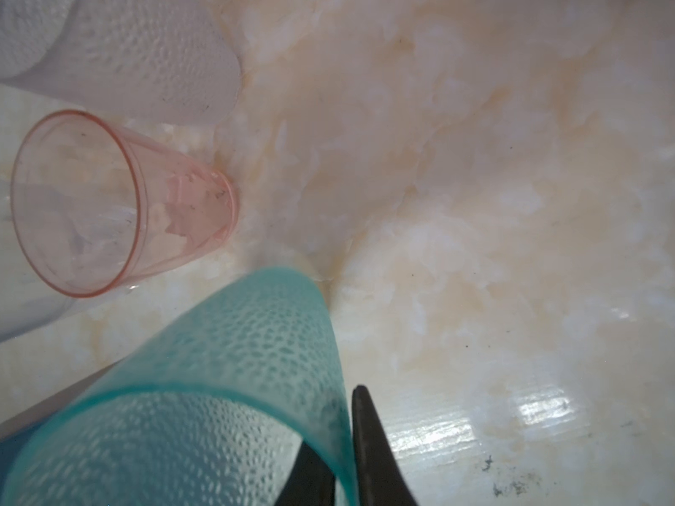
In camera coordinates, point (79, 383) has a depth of 245 mm.
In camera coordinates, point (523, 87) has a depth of 138 mm.
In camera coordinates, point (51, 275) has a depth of 131 mm.
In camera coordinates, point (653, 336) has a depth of 136 mm.
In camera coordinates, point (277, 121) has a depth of 174 mm.
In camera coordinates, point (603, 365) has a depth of 143 mm.
